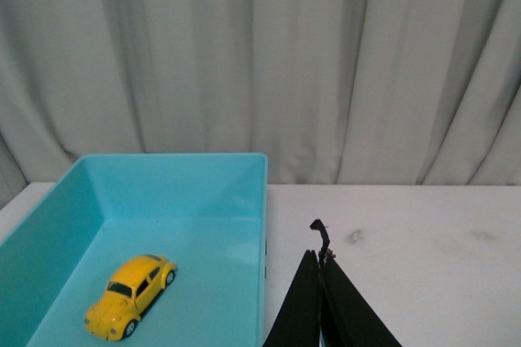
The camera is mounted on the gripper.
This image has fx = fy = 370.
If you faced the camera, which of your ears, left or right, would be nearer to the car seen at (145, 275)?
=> Right.
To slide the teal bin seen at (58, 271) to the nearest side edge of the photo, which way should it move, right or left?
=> Left.
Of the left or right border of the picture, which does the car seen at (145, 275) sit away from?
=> Right.
